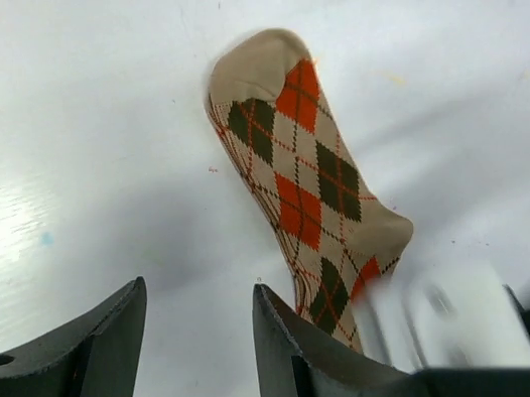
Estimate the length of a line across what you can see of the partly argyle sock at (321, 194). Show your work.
Physical size ≈ 17.9 cm
Edges: (251, 38), (362, 286)
Size in the image = √((362 - 251)² + (286 - 38)²) = 272 px
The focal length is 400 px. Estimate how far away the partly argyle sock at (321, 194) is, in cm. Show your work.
Depth = focal length × physical size / size in the image = 400 × 17.9 / 272 = 26.3 cm
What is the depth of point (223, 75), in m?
0.245
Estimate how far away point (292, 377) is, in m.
0.074
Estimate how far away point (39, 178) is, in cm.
21.2
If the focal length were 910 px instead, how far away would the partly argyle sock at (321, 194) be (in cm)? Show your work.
Depth = focal length × physical size / size in the image = 910 × 17.9 / 272 = 59.9 cm
